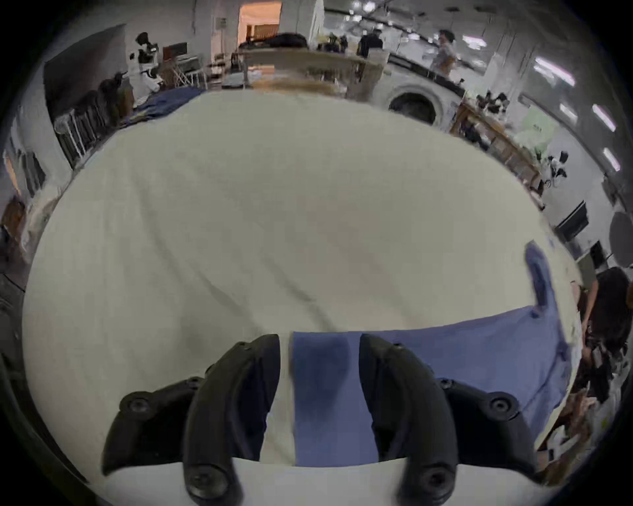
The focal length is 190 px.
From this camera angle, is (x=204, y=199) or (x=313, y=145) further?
(x=313, y=145)

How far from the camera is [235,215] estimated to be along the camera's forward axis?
0.193 meters

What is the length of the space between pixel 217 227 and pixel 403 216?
0.227m

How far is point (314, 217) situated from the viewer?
0.673 feet

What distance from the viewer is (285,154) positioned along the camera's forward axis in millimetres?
257

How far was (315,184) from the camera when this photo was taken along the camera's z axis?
9.04 inches

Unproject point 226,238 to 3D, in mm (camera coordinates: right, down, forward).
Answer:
(-93, -16, 179)

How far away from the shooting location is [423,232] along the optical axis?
0.222m

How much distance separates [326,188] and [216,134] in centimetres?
24.8

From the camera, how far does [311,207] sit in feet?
0.695

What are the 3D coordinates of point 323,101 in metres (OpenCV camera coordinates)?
(0.021, -0.462, 0.449)

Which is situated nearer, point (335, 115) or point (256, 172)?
point (256, 172)

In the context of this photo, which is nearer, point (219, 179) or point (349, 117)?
point (219, 179)

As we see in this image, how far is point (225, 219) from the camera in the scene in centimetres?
18.8

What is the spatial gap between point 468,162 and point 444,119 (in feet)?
2.806

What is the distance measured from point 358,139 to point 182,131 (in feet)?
1.222

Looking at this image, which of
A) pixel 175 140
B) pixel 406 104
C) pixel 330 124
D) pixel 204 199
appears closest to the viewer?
pixel 204 199

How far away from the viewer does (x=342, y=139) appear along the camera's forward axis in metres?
0.311

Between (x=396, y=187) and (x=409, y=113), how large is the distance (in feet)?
3.893

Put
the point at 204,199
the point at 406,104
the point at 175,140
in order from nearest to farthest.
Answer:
the point at 204,199, the point at 175,140, the point at 406,104

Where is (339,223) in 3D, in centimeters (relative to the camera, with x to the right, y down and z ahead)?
(2.6, -3.4, 20.7)

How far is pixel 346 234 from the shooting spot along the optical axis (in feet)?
0.660

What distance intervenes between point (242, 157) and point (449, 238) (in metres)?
0.323
